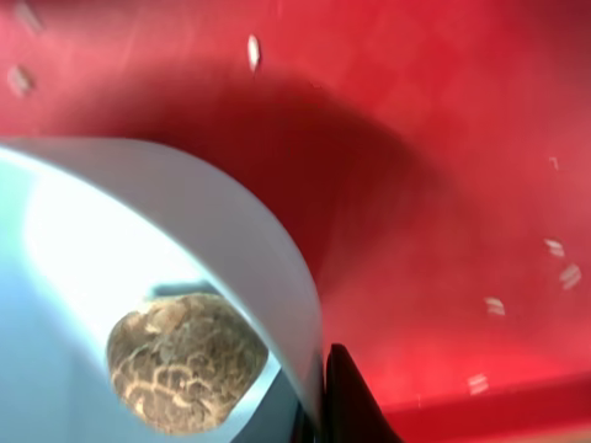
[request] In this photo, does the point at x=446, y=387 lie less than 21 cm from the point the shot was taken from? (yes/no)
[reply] yes
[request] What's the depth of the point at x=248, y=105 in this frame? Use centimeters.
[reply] 10.9 cm
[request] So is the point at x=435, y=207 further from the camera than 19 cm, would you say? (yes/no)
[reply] no
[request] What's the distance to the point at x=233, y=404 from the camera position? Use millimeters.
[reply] 115 mm
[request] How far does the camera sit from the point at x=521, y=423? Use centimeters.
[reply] 14.8 cm
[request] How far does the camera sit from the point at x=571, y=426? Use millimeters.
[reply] 145 mm
